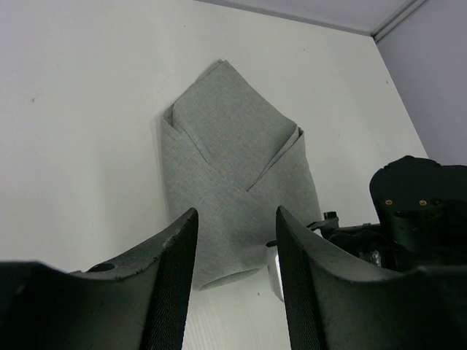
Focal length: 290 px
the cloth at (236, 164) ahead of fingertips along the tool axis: 200 mm
